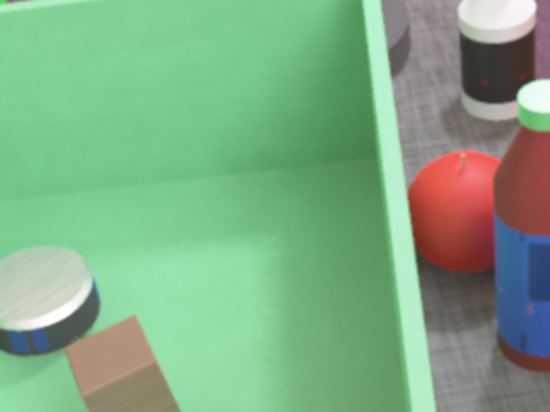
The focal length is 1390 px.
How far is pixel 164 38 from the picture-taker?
0.999 m

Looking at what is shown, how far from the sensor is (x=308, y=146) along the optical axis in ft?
3.484

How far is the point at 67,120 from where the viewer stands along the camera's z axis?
1.043m

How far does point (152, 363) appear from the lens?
0.815 meters

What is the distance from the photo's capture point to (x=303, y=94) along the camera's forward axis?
1.032 meters

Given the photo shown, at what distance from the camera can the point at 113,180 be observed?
3.541ft

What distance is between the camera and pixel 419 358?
670 mm

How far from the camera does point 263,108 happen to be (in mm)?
1039

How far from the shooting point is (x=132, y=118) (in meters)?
1.043
